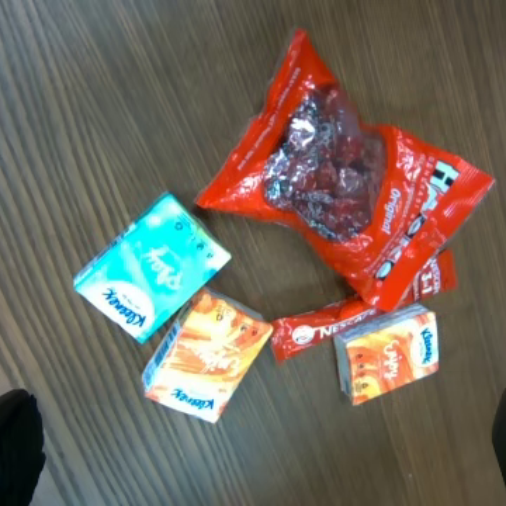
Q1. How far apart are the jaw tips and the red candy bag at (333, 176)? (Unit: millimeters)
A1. 193 millimetres

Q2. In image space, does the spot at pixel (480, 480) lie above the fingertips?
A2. nope

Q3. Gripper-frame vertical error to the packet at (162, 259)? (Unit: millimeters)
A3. down 42 millimetres

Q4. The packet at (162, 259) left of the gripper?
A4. yep

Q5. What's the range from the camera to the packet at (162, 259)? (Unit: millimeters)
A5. 253 millimetres

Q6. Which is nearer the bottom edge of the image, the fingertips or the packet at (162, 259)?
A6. the fingertips

